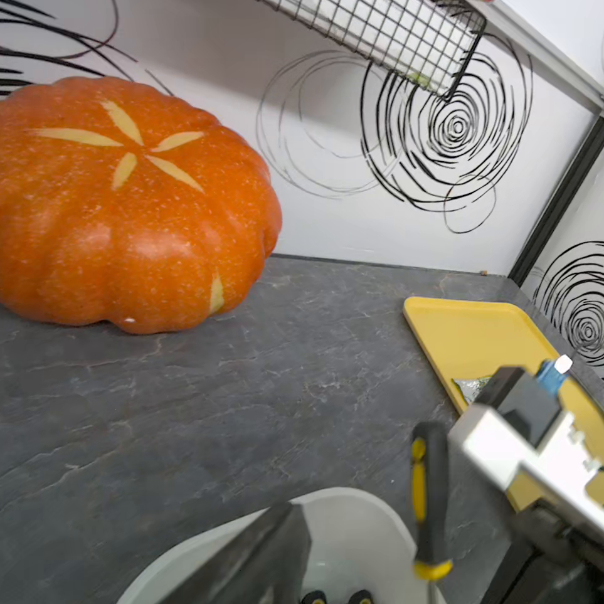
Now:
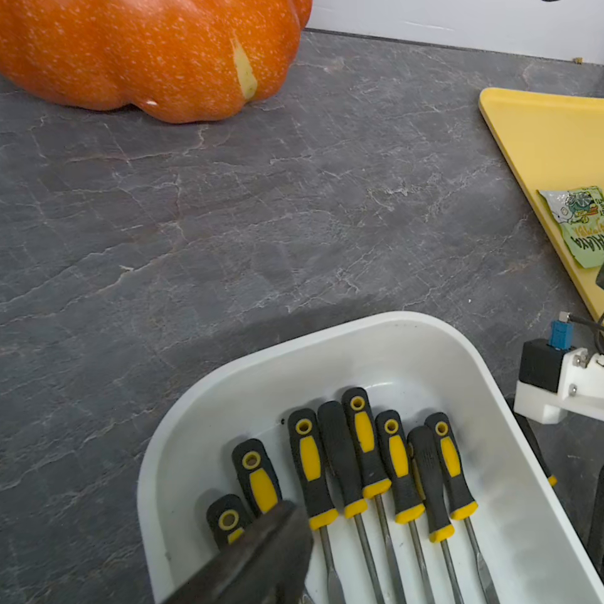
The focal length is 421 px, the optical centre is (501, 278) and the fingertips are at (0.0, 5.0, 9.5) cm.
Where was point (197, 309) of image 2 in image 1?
[136, 503]
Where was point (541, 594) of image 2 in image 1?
out of view
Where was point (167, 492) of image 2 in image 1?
out of view
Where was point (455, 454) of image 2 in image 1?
out of view
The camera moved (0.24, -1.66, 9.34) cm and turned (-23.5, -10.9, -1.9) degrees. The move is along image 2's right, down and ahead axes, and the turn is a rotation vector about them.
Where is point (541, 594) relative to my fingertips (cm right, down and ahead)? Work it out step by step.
Match in image 1: out of view, so can't triangulate
Depth by eye ~ 24.2 cm
Right of the camera ~ 2.3 cm
Down from the camera ~ 17.0 cm
Offset = (right, down, depth) - fingertips = (2.3, 17.0, 24.2) - (0.0, 5.0, 9.5) = (2.3, 12.0, 14.7) cm
If I closed now, would that point be between the fingertips? no
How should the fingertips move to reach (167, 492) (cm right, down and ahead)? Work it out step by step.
Match in image 1: out of view, so can't triangulate
Depth by eye ~ 17.6 cm
Right of the camera ~ -14.0 cm
Down from the camera ~ 8.4 cm
Offset = (right, down, depth) - fingertips = (-14.0, 8.4, 17.6) - (0.0, 5.0, 9.5) = (-14.0, 3.4, 8.1) cm
If I closed now, would that point be between the fingertips? no
